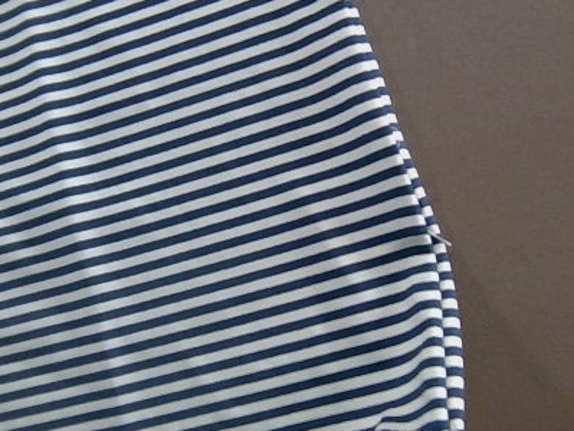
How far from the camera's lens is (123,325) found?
8.85 inches

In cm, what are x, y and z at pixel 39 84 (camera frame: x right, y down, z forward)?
(-8.6, -4.6, 24.0)

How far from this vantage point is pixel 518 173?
20.4 cm

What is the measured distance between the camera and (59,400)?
0.744 feet

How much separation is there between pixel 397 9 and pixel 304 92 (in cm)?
4.1

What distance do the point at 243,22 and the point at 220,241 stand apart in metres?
0.074

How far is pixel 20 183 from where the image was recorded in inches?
9.38

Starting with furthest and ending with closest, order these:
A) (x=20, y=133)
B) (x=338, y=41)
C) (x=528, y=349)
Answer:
(x=20, y=133)
(x=338, y=41)
(x=528, y=349)

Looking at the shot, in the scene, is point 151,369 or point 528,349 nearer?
point 528,349

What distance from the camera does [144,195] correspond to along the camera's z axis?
0.749 feet

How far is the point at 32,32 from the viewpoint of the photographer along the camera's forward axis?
0.799ft

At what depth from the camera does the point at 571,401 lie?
19.4 cm

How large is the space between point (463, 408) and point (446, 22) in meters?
0.122

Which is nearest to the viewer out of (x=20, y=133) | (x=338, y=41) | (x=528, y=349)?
(x=528, y=349)

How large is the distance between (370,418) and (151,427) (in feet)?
0.236

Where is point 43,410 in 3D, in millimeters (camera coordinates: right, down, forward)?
(-82, 66, 228)

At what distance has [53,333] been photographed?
0.754 ft

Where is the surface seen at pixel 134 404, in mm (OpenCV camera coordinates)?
(-50, 62, 221)

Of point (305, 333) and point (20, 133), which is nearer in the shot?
point (305, 333)

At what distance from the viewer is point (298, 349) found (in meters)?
0.212

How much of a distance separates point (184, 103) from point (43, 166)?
2.14 inches

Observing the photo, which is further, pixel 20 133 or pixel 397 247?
pixel 20 133

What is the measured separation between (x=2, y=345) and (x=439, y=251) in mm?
152
